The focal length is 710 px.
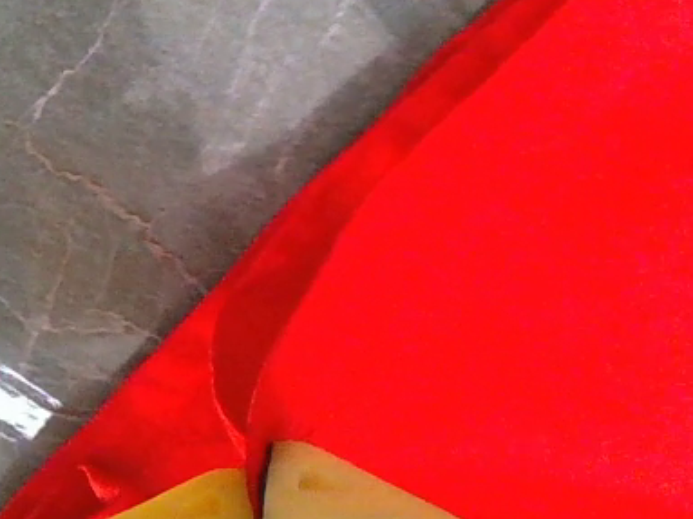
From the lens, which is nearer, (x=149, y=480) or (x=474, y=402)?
(x=149, y=480)

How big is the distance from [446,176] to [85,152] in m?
0.06

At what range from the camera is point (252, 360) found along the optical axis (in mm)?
124

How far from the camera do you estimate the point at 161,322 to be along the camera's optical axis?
11.9 centimetres

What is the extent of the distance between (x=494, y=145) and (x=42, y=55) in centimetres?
7.7

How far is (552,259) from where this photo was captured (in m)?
0.14

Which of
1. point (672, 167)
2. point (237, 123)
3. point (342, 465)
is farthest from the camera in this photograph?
point (672, 167)

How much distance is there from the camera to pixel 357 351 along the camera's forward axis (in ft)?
0.43

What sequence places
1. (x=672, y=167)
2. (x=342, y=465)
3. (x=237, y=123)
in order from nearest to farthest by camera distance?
1. (x=342, y=465)
2. (x=237, y=123)
3. (x=672, y=167)

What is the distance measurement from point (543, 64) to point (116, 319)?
8.5 cm

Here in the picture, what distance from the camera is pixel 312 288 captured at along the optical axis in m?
0.12

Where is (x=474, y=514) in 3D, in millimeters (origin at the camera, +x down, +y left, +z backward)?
(53, -26, -154)

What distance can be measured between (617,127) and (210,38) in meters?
0.08

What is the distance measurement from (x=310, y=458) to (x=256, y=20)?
2.55 inches

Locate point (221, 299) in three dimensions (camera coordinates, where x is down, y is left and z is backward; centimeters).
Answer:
(0.7, 2.1, -12.0)

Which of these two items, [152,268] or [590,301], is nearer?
[152,268]

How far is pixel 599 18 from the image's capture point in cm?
12.8

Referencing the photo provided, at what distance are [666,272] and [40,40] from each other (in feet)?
0.42

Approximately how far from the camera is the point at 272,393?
0.12 metres

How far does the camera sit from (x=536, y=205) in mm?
137

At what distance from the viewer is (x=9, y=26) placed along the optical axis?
94mm

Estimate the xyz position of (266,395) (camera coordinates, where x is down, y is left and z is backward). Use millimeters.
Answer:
(23, 14, -124)

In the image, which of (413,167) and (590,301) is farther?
(590,301)
